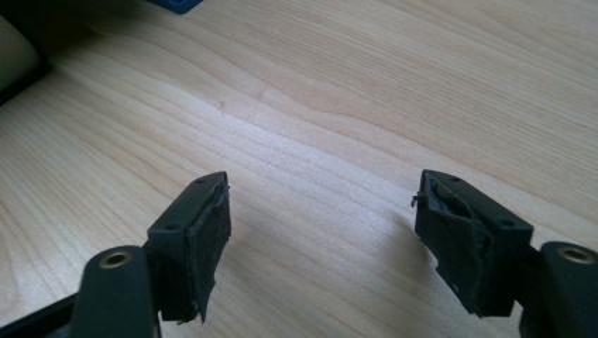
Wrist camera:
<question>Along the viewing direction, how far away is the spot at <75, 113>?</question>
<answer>Looks like 0.141 meters.</answer>
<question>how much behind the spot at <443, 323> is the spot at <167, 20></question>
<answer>My estimate is 0.081 meters.</answer>
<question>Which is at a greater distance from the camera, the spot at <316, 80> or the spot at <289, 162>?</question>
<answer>The spot at <316, 80> sits farther back.</answer>
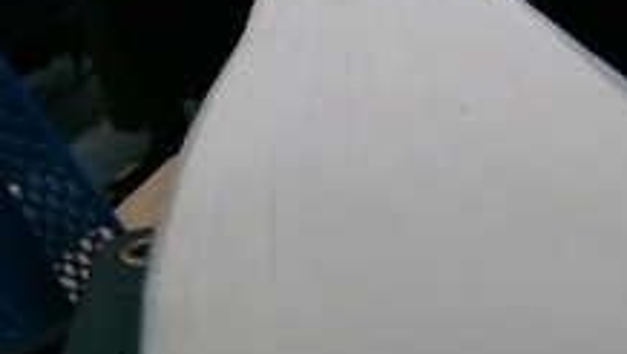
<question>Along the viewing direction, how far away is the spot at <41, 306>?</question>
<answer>Looks like 0.485 meters.</answer>
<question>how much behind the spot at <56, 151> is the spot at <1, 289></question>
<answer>My estimate is 0.079 meters.</answer>
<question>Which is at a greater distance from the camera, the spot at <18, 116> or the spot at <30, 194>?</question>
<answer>The spot at <30, 194> sits farther back.</answer>
